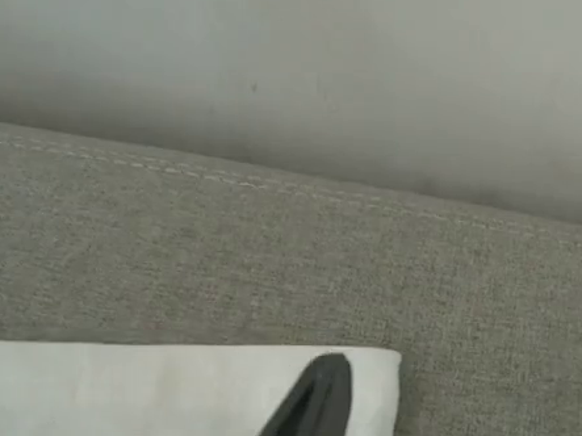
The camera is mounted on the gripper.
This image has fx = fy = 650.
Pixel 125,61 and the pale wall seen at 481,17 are 17 cm apart.
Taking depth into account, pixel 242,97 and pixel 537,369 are 20 cm apart.
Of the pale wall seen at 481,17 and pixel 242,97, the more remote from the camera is pixel 242,97.
